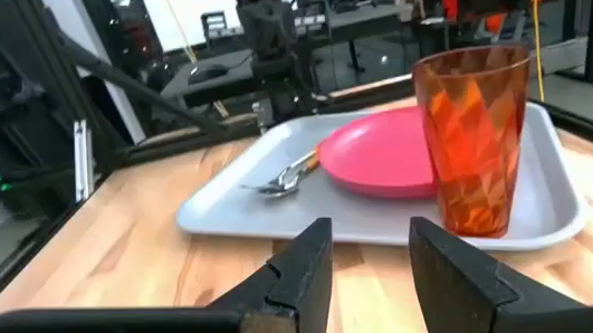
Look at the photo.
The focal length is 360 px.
- Splitting the image down the middle, would the left piece hold less or more of the cup than the right piece?
- Less.
- Moving the cup which way, right or left, would make it less off-centre in the picture?
- Left.
